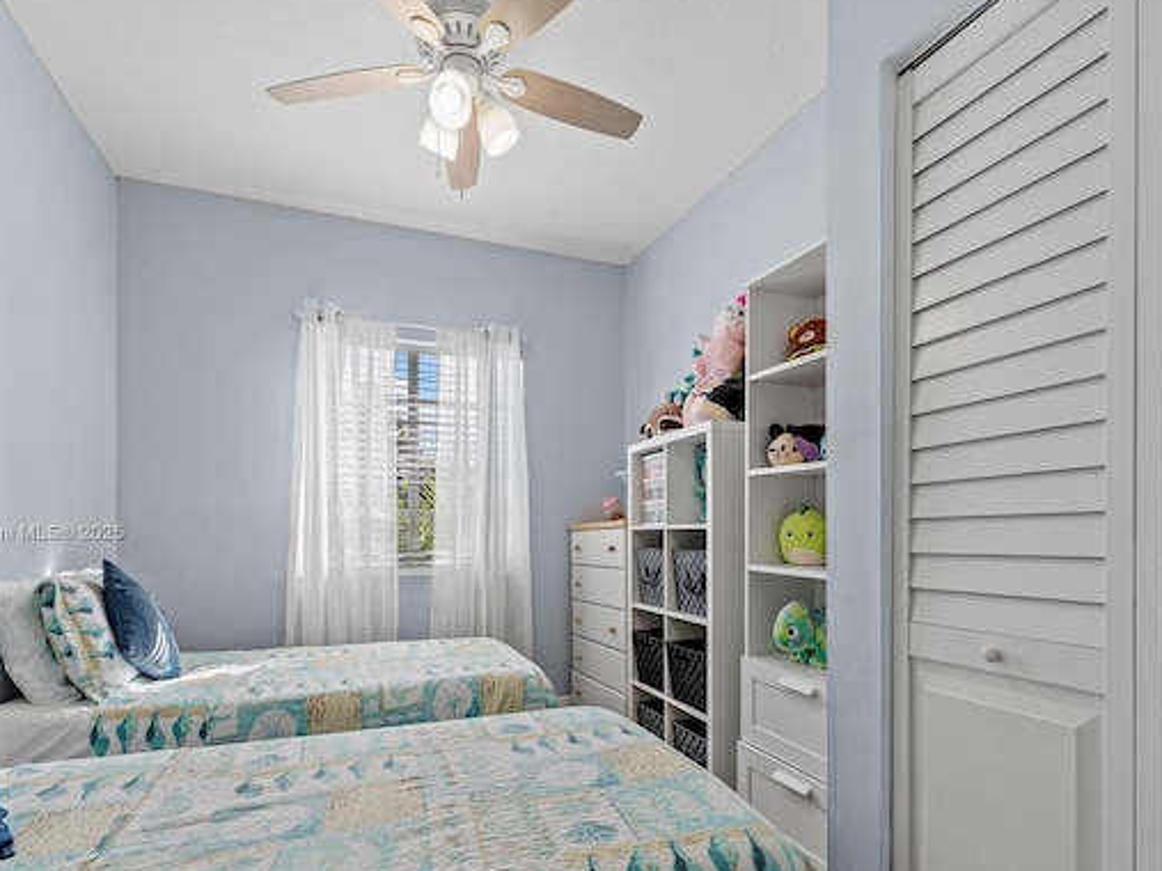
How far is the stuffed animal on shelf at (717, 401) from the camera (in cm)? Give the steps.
Opposite edges: (683, 406), (744, 406)
Real span ≈ 24.2 cm
Span in pixels = 744 − 683 = 61 px
Focal length ≈ 650 px
Depth = focal length × real span / span in pixels = 650 × 24.2 / 61 = 257.9 cm
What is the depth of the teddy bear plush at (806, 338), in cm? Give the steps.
Opposite edges: (824, 317), (787, 359)
Real span ≈ 18.5 cm
Span in pixels = √((824 − 787)² + (359 − 317)²) = 56 px
Depth = focal length × real span / span in pixels = 650 × 18.5 / 56 = 214.7 cm
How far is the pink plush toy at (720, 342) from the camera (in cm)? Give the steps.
Opposite edges: (744, 294), (698, 391)
Real span ≈ 42.4 cm
Span in pixels = √((744 − 698)² + (391 − 294)²) = 107 px
Depth = focal length × real span / span in pixels = 650 × 42.4 / 107 = 257.6 cm
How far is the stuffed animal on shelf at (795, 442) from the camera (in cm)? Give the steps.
Opposite edges: (766, 444), (822, 444)
Real span ≈ 18.5 cm
Span in pixels = 822 − 766 = 56 px
Depth = focal length × real span / span in pixels = 650 × 18.5 / 56 = 214.7 cm
